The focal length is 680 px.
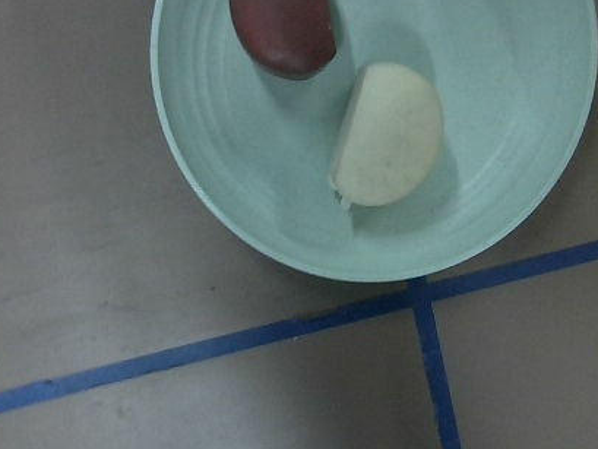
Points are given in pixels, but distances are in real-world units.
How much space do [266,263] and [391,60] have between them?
4.51 inches

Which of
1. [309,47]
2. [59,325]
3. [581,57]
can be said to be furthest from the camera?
[59,325]

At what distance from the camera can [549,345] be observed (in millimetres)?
349

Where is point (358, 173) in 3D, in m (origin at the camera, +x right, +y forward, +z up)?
(0.026, 0.292, 0.022)

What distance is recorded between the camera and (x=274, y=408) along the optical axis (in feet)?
1.127

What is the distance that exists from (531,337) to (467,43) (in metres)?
0.151

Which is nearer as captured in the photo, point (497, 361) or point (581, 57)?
point (581, 57)

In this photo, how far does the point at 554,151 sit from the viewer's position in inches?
12.37

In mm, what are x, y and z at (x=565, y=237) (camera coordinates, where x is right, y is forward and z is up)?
(134, 342, -7)

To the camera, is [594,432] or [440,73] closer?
[440,73]

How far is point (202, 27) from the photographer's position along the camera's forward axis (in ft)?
1.006

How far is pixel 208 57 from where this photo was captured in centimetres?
31.0

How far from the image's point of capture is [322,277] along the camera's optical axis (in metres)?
0.336

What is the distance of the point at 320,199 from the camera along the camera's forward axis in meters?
0.325

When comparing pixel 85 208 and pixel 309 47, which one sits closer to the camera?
pixel 309 47

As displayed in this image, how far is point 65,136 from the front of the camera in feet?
1.043

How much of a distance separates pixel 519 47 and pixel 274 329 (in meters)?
0.180

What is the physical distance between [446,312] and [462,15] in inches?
5.70

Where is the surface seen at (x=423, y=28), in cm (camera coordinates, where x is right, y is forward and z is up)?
(5.9, 32.0, 9.2)

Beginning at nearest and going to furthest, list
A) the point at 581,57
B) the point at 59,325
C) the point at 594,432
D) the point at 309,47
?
the point at 309,47
the point at 581,57
the point at 59,325
the point at 594,432

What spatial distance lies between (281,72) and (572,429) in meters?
0.239

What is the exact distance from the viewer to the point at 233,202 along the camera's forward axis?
311mm

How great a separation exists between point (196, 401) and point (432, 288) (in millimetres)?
131
